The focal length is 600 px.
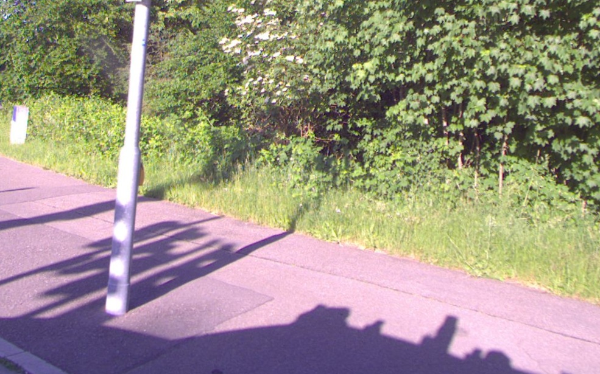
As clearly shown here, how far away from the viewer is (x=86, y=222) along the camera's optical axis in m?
7.39

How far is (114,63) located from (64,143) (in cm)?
1291

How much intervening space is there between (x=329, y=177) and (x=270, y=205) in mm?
1533

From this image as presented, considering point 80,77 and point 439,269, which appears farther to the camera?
point 80,77

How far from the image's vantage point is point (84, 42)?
23.4 meters

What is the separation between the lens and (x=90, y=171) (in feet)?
36.6

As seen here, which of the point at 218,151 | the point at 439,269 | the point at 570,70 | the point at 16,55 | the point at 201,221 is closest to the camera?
the point at 439,269

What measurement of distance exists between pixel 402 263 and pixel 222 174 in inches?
194

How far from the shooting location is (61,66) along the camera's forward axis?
73.5ft

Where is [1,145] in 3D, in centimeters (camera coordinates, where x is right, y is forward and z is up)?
(-730, 1406, 95)

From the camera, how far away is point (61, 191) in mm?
9299

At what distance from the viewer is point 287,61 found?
10.8 metres

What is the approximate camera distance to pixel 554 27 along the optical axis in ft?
27.2

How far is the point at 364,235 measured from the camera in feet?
25.1

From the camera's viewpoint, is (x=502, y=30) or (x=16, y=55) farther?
(x=16, y=55)

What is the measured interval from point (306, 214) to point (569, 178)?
4.09 meters

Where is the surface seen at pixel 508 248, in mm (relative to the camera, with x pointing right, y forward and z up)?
(2388, 7271, -667)

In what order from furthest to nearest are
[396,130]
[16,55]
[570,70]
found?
[16,55], [396,130], [570,70]

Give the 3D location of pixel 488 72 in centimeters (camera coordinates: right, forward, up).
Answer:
(243, 798, 145)

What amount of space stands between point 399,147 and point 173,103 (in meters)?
6.08

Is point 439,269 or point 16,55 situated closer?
point 439,269

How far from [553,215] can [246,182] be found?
4576 mm

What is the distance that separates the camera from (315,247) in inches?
287
